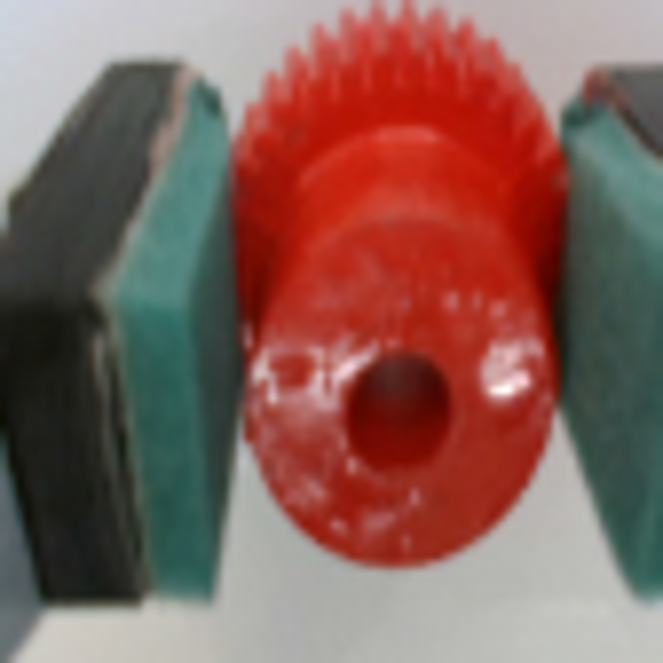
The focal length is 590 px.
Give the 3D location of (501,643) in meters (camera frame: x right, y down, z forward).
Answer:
(0.090, 0.166, 0.288)

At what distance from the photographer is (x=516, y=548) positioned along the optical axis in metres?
0.27

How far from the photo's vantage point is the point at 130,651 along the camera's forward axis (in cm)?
28.1

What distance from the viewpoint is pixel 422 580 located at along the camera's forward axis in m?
0.27

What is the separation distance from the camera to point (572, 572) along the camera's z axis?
274 mm

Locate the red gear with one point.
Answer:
(367, 311)

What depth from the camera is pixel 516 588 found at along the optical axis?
277 mm

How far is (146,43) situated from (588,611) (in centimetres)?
35.6

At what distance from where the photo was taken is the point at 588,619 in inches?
11.20

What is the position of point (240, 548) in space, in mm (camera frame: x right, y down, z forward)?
(-43, 100, 263)

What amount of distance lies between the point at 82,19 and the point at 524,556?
0.33m

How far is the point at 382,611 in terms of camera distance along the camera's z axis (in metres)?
0.28

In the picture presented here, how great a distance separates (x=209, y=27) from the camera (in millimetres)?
235

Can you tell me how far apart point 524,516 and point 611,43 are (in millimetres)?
222

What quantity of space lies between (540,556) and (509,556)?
0.02 metres
